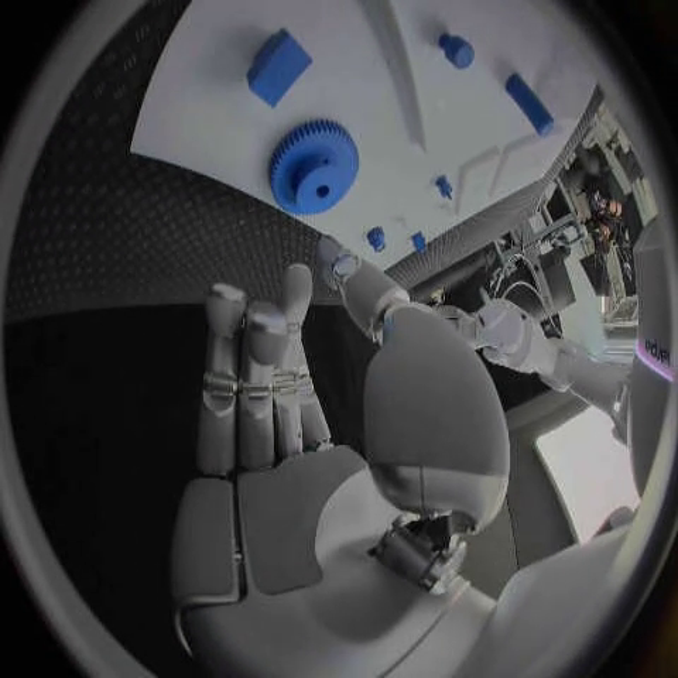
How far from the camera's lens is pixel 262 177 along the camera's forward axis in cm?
10.2

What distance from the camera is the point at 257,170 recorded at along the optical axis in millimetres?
96

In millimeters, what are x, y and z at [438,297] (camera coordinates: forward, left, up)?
(1459, -891, 274)

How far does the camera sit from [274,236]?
167mm

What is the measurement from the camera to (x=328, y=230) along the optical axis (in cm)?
18.8

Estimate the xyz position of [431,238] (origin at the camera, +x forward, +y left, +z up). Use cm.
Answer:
(30.9, -18.2, 14.9)

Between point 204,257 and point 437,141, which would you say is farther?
point 204,257

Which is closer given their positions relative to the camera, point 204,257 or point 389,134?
point 389,134

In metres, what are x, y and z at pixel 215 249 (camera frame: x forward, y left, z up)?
(0.141, 0.103, 0.062)

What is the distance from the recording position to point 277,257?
200 millimetres

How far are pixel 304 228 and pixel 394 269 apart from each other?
286mm

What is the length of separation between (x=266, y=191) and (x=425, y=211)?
0.20 metres

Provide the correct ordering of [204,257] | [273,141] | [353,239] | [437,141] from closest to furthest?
1. [273,141]
2. [437,141]
3. [204,257]
4. [353,239]

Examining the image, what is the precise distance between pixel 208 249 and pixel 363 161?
5.50 inches

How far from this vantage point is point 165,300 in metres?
0.15

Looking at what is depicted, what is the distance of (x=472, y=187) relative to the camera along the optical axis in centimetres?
17.3

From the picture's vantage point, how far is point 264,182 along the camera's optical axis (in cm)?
10.7

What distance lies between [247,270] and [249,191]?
0.10m

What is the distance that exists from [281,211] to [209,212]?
58mm

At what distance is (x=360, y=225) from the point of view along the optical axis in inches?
7.90

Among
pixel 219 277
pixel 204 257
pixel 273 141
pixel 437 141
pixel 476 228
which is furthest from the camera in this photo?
pixel 476 228

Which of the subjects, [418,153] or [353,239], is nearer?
[418,153]

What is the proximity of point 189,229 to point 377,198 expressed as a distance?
168 mm
